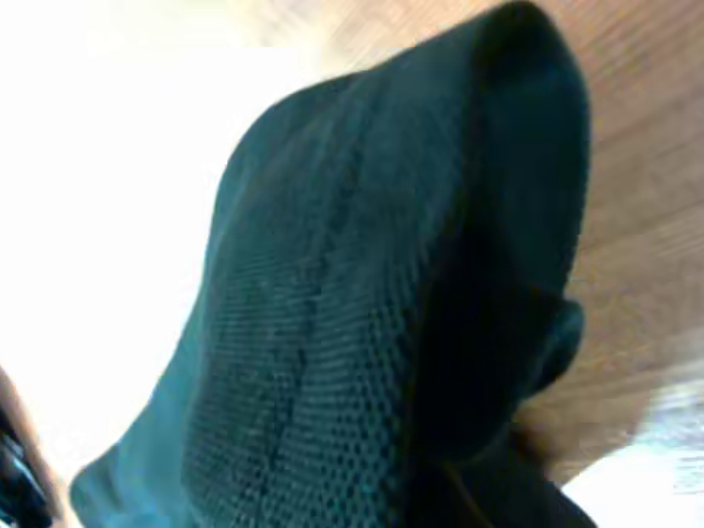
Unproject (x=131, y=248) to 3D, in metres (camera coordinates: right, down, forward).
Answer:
(-0.141, -0.010, 0.307)

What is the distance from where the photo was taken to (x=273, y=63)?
19.7 cm

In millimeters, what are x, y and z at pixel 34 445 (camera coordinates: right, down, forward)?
(-380, 217, 575)

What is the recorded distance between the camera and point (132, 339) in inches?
13.57

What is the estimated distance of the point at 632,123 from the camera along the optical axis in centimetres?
13.2

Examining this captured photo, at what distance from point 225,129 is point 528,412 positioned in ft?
0.593

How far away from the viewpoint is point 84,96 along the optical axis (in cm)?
28.3

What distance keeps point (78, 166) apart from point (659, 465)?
348 mm

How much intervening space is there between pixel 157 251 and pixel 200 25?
13.5 cm

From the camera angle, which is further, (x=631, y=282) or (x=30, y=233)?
(x=30, y=233)

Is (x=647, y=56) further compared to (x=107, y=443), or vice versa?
(x=107, y=443)

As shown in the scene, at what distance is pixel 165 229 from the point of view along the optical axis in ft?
0.912

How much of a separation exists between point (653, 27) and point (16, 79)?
369 mm

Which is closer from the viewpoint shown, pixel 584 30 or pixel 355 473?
pixel 355 473

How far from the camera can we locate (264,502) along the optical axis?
0.210 feet

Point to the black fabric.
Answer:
(368, 323)

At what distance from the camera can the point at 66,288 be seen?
1.249 ft

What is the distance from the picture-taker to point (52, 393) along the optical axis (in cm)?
47.9
